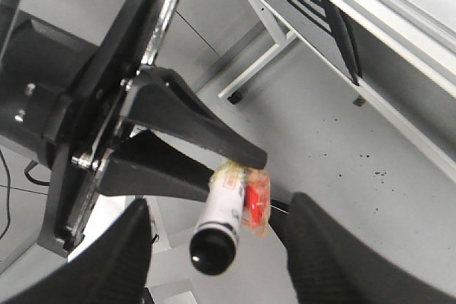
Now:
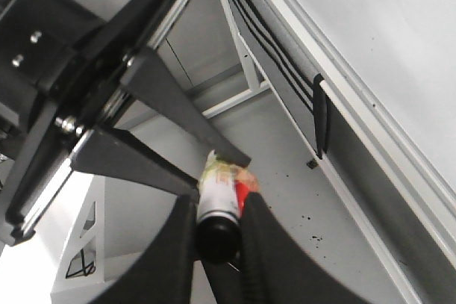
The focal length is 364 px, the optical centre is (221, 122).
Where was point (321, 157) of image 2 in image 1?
[358, 84]
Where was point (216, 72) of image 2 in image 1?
[239, 36]
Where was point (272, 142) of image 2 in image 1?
[313, 90]
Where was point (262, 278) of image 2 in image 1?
on the gripper
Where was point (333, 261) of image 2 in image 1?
[403, 192]
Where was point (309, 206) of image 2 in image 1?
[365, 144]
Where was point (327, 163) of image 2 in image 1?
[367, 89]
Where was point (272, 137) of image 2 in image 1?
[311, 85]
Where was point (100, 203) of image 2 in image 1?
hidden
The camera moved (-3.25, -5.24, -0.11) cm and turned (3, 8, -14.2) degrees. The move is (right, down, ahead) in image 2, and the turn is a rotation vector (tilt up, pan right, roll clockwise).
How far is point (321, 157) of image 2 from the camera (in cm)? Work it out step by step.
Match in image 1: (358, 84)
Lens distortion: small
Without the rotation = (358, 84) rotated by (-3, -8, 14.2) degrees = (305, 131)
Parallax in y = 131 − 157 = -26 px
Pixels from centre = 131 − 122 = 9 px
Depth = (focal length × move down − pixels from centre × move ahead) / parallax = (364 × (-5.24) − 9 × (-0.11)) / (-26) = (-1907.36 − (-0.99)) / (-26) = -1906.37 / (-26) = 73.3 cm
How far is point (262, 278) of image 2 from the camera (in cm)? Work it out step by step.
Match in image 1: it moves with the camera, so can't triangulate
Estimated depth ≈ 7.4 cm
